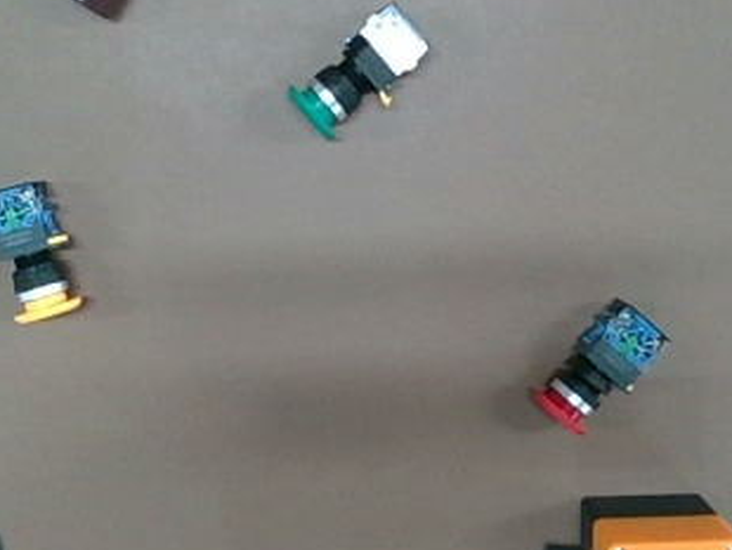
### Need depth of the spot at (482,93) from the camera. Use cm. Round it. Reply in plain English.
The spot at (482,93) is at a depth of 53 centimeters.

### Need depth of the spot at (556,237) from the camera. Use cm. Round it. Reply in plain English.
The z-distance from the camera to the spot at (556,237) is 55 centimeters.

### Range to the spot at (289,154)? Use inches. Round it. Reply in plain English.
The depth of the spot at (289,154) is 21 inches.

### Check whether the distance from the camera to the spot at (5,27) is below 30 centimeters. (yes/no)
No.

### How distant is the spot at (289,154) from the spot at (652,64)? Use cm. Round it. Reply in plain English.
Measured in 3D, the distance from the spot at (652,64) to the spot at (289,154) is 22 centimeters.

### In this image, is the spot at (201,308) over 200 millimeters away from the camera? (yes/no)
Yes.

